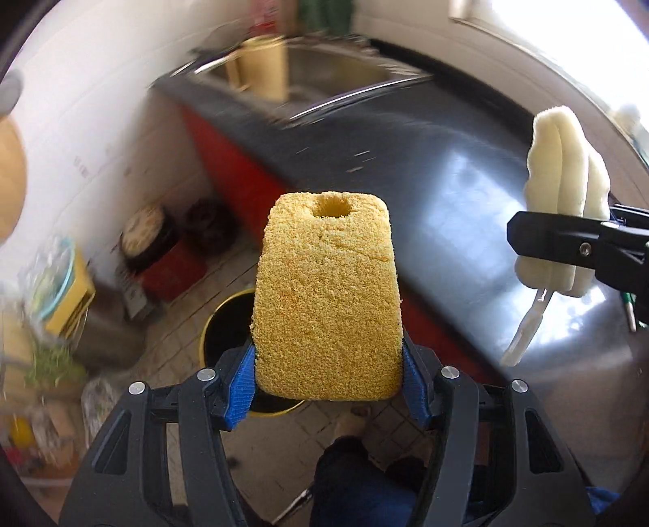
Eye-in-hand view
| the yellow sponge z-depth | 10.0 centimetres |
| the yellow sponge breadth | 6.3 centimetres |
